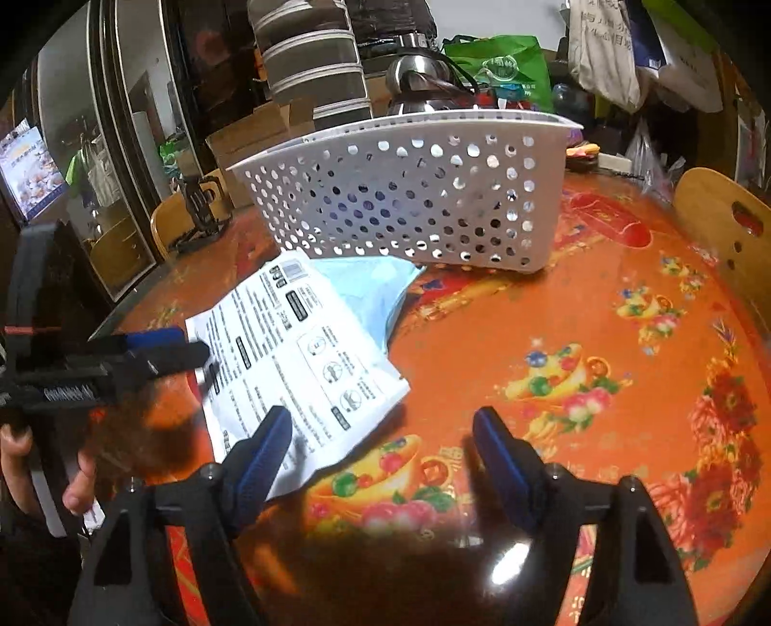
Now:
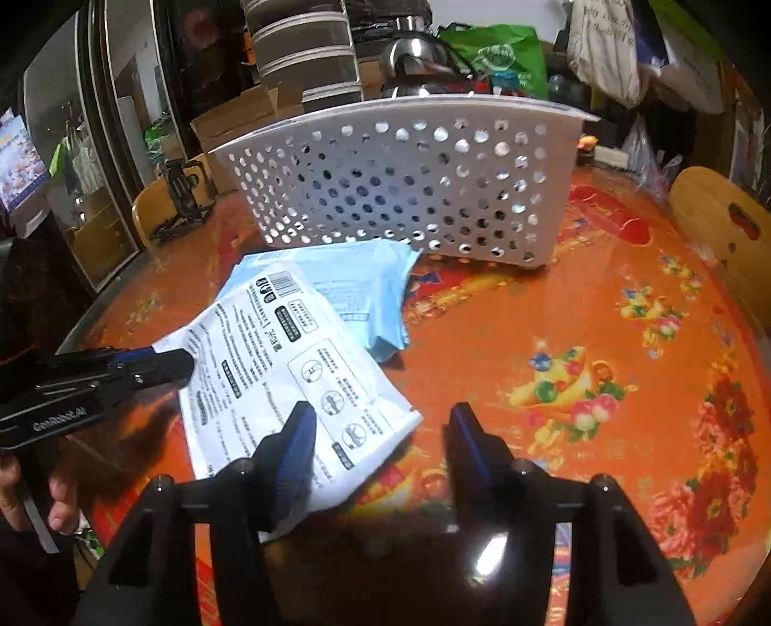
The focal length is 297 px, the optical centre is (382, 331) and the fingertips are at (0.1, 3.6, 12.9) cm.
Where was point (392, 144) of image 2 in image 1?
[394, 160]
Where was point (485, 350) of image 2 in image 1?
[483, 349]
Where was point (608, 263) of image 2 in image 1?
[607, 266]
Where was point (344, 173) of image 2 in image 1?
[351, 188]
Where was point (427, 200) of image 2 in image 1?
[428, 212]
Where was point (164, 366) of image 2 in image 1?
[180, 353]
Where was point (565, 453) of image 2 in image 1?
[558, 443]
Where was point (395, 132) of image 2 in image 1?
[396, 150]
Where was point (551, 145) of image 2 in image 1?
[539, 156]
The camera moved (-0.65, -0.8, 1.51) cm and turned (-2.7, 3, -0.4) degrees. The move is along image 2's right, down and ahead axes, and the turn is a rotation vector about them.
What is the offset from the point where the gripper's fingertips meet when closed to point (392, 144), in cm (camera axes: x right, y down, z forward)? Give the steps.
Same point in image 1: (394, 160)
Lens distortion: noticeable, but triangulation still works here
With the camera's turn undone = (394, 160) rotated by (2.7, -3, 0.4) degrees = (380, 141)
Disparity in x = 380 − 392 = -12 px
Pixels from centre = 380 − 382 = -2 px
Depth = (focal length × move right − pixels from centre × move ahead) ÷ disparity = (297 × (-0.65) − (-2) × 1.51) ÷ (-12) = (-193.05 − (-3.02)) ÷ (-12) = -190.03 ÷ (-12) = 15.8 cm
Right of the camera ≈ 0.6 cm
Down from the camera ≈ -11.6 cm
From the fingertips = (right, down, depth) − fingertips = (0.6, -11.6, 15.8) − (0.1, 3.6, 12.9) = (0.5, -15.2, 2.9) cm
If I closed now, would that point be between the fingertips? no
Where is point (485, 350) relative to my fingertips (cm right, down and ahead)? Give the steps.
Same point in image 1: (483, 349)
Lens distortion: small
With the camera's turn undone = (483, 349) rotated by (2.7, -3, 0.4) degrees = (466, 335)
Disparity in x = 466 − 485 = -19 px
Pixels from centre = 466 − 382 = 84 px
Depth = (focal length × move right − pixels from centre × move ahead) ÷ disparity = (297 × (-0.65) − 84 × 1.51) ÷ (-19) = (-193.05 − 126.84) ÷ (-19) = -319.89 ÷ (-19) = 16.8 cm
Right of the camera ≈ 6.1 cm
Down from the camera ≈ 1.2 cm
From the fingertips = (right, down, depth) − fingertips = (6.1, 1.2, 16.8) − (0.1, 3.6, 12.9) = (6.0, -2.4, 3.9) cm
If I closed now, would that point be between the fingertips? no
